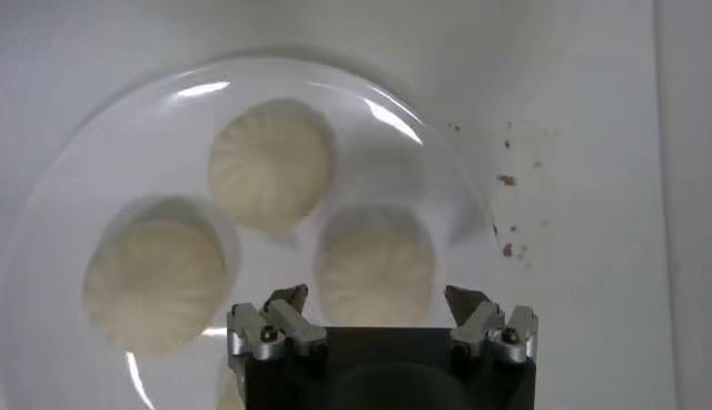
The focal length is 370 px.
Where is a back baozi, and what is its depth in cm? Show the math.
Pixel: (374, 262)
Opposite edges: (317, 266), (435, 266)
Apparent size = 435 - 317 = 118 px
Real size ≈ 8.7 cm
Distance = focal length * real size / apparent size = 370 * 8.7 / 118 = 27.3 cm
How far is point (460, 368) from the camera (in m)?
0.141
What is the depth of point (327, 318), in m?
0.256
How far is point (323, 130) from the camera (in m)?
0.255
